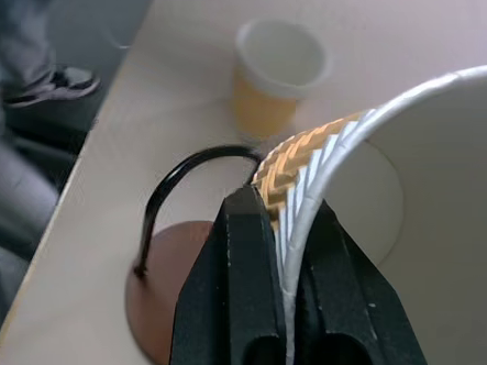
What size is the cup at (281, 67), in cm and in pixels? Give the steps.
Actual span ≈ 9.5 cm
Edge pixels: (277, 133), (285, 21)
Apparent span = √((285 - 277)² + (133 - 21)²) = 112 px
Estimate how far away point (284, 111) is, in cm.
34.9
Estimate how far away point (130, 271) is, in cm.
30.1
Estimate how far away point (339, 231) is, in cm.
6.9
